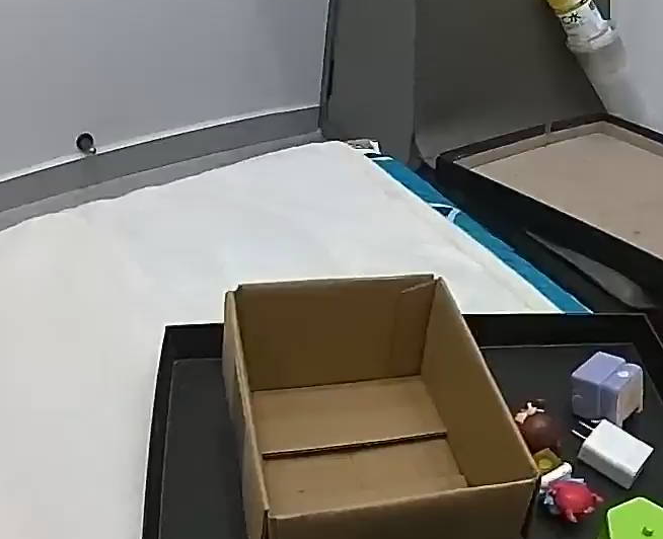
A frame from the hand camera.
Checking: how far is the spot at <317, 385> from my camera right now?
22.7 inches

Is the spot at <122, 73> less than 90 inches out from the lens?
yep

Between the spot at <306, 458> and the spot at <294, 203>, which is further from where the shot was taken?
the spot at <294, 203>

